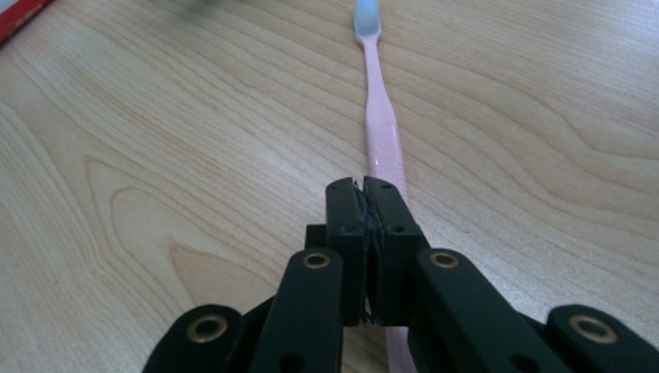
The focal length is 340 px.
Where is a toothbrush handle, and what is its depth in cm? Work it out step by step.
Pixel: (383, 137)
Edge pixels: (365, 121), (394, 118)
Size in the image = sqrt((394 - 365)^2 + (121 - 118)^2) = 29 px
Real size ≈ 1.2 cm
Depth = focal length * real size / size in the image = 340 * 1.2 / 29 = 14.1 cm
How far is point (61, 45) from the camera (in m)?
0.21
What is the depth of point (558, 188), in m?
0.12
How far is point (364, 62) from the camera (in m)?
0.16
